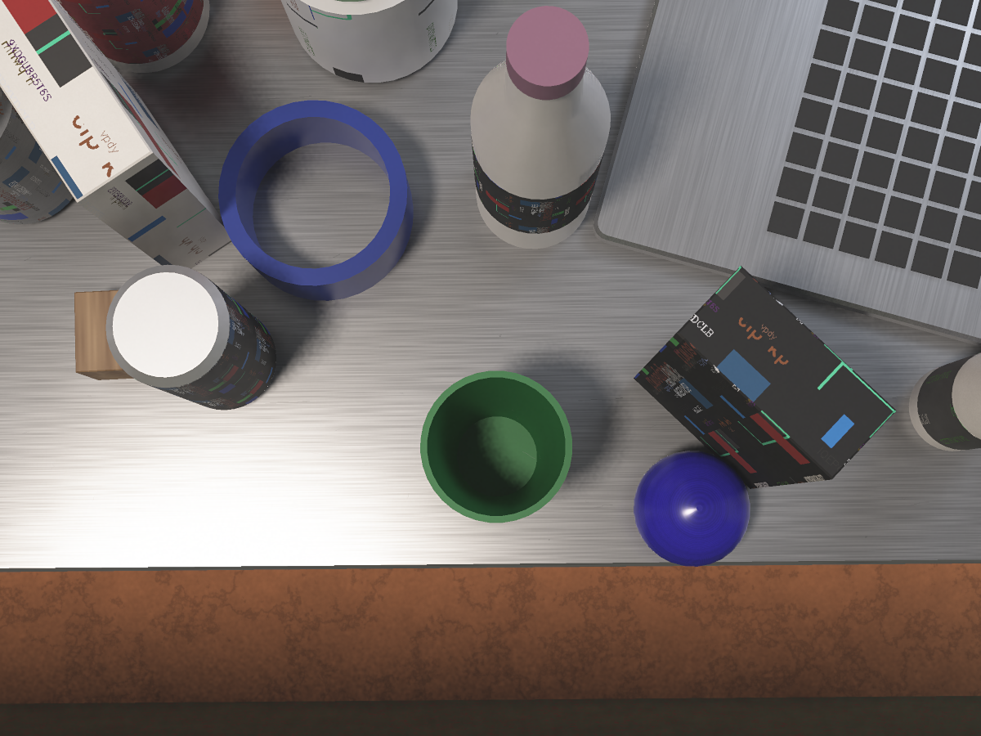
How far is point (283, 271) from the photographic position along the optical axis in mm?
686

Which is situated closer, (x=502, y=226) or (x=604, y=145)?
(x=604, y=145)

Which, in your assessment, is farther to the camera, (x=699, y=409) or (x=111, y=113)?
(x=699, y=409)

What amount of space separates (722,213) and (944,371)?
13.6 centimetres

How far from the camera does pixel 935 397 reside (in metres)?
0.680

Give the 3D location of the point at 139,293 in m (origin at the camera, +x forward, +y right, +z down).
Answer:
(0.598, -0.149, -0.031)

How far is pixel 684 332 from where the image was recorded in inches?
21.55

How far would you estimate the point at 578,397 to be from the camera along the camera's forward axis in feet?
2.382

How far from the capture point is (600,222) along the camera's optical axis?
0.724m

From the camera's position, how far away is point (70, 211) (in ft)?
2.423

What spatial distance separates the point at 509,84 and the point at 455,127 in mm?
210

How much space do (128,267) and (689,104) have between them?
0.305 metres

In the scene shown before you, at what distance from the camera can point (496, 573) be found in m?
1.556

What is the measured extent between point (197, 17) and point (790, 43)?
30.9 centimetres

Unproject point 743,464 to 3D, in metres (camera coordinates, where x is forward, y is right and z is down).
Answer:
(0.676, 0.122, 0.047)

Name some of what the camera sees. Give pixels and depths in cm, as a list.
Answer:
- ball (692, 509): 66.3 cm

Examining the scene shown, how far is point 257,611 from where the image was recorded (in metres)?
1.554

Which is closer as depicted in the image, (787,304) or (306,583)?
(787,304)
